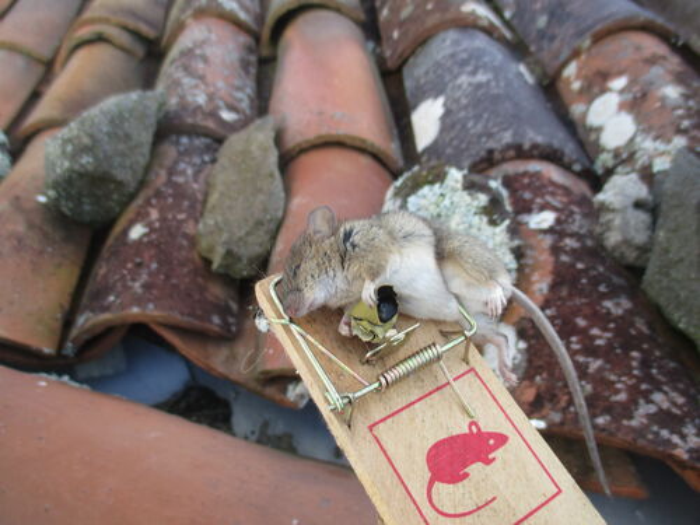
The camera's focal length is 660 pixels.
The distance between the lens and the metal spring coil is 17.3 cm.
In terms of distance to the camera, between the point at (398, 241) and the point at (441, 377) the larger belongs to the point at (398, 241).
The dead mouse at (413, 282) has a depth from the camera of 21.0 cm.
